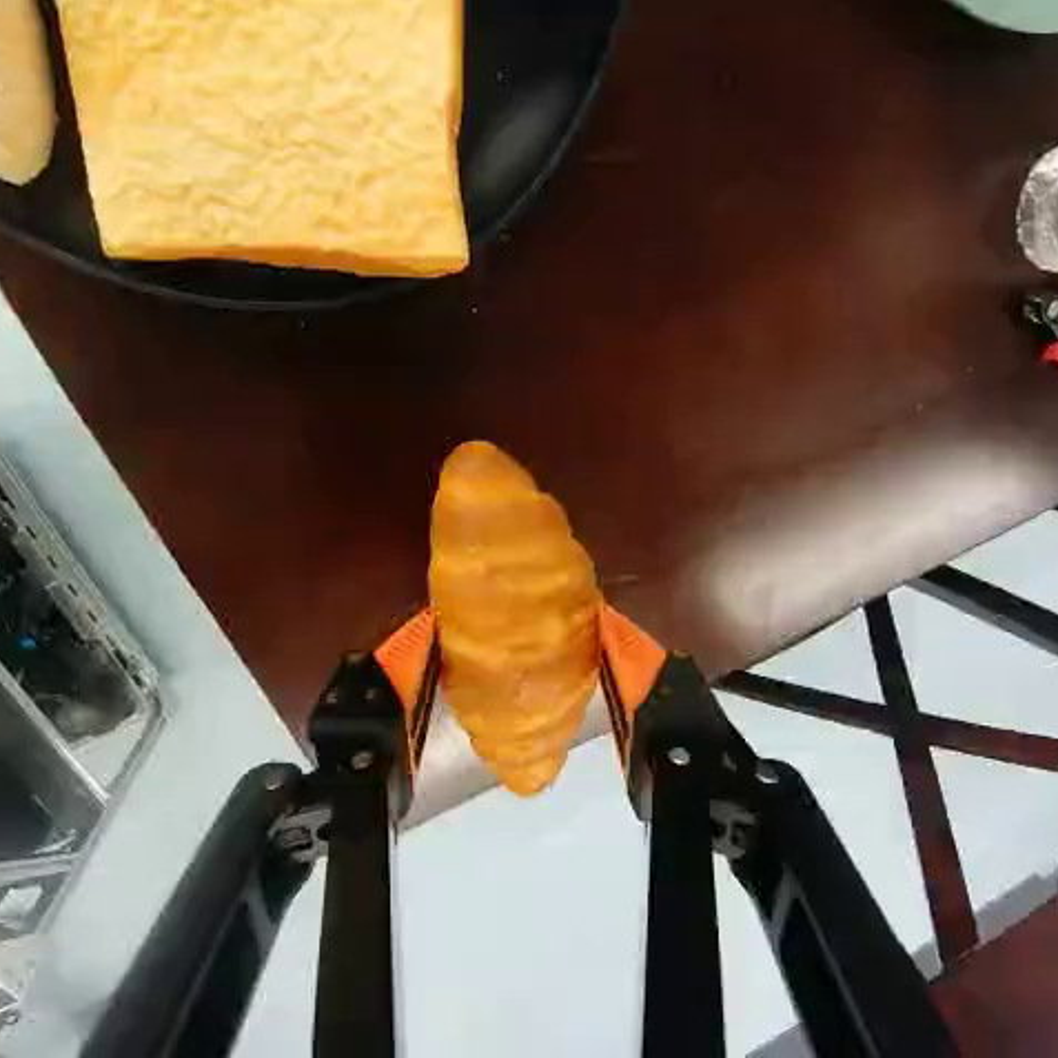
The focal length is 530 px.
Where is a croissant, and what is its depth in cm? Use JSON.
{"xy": [513, 604], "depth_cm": 17.1}
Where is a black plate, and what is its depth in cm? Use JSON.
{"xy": [553, 103], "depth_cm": 18.4}
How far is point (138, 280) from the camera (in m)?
0.165
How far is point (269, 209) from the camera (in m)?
0.157
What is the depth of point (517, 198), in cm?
18.4
